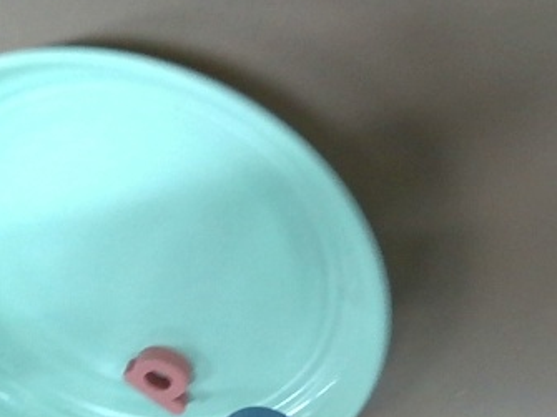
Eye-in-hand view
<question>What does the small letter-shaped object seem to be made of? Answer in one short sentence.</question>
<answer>It seems to be made of plastic or foam.</answer>
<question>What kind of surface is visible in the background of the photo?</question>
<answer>A plain grayish-brown surface</answer>
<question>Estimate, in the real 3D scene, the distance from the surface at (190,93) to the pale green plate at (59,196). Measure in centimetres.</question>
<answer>7.3 cm.</answer>
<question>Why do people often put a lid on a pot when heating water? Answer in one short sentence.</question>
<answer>A lid traps heat so the water boils sooner.</answer>
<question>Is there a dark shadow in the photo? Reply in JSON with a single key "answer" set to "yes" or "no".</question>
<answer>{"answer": "yes"}</answer>
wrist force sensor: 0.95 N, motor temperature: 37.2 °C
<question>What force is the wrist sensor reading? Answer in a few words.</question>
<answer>0.95 N</answer>
